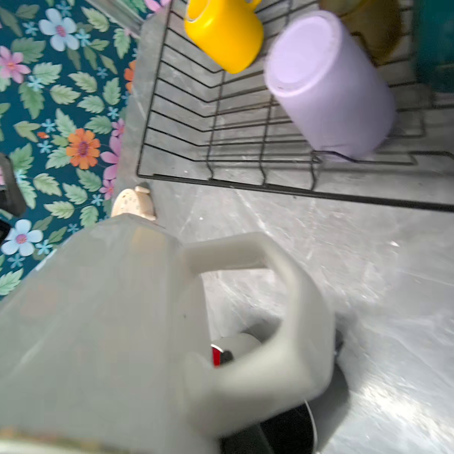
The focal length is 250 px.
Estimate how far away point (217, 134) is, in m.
0.460
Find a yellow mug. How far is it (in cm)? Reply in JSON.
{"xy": [223, 25], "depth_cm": 34.0}
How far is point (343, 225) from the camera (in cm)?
30.1
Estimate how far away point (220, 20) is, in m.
0.334
